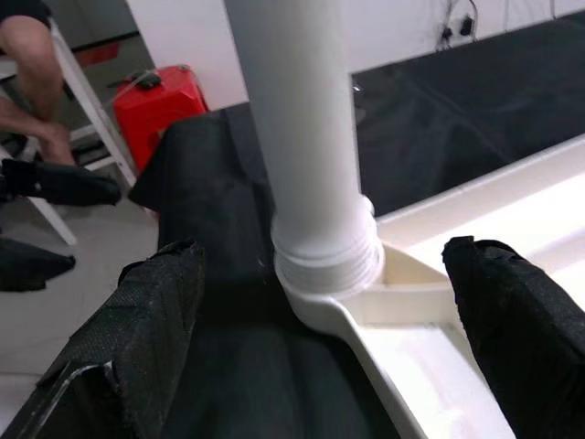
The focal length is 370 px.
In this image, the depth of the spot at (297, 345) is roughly 223 mm.
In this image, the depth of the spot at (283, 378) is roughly 211 mm.
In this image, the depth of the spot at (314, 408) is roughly 196 mm.
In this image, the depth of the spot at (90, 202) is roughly 251 mm.
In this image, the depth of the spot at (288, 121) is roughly 162 mm.
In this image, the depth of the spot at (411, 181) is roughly 315 mm.
